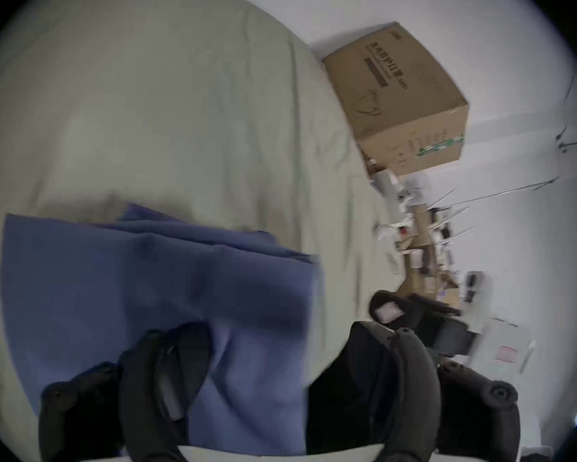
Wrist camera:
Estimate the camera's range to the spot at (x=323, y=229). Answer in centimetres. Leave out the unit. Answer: 31.3
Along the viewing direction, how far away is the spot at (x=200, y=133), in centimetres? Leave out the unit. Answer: 17.0
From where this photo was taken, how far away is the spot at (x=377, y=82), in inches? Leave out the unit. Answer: 23.9
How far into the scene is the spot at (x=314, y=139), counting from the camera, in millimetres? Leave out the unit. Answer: 367
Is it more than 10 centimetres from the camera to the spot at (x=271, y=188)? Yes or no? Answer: Yes.
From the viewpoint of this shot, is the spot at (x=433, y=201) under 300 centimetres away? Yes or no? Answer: Yes.
